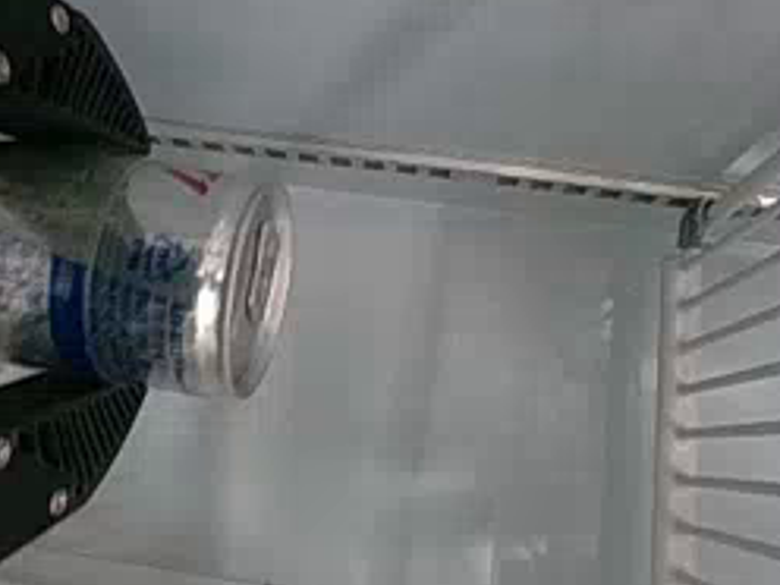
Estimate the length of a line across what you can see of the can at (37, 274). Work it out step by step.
Real size ≈ 4.8 cm
Endpoints: (22, 364), (58, 150)
Apparent size = √((58 - 22)² + (364 - 150)²) = 217 px
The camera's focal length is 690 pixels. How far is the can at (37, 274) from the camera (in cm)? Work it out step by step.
Depth = focal length × real size / apparent size = 690 × 4.8 / 217 = 15.3 cm
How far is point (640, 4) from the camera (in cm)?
17.4
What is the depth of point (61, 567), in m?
0.288
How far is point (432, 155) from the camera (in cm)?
27.9
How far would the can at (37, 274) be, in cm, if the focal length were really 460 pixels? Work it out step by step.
Depth = focal length × real size / apparent size = 460 × 4.8 / 217 = 10.2 cm
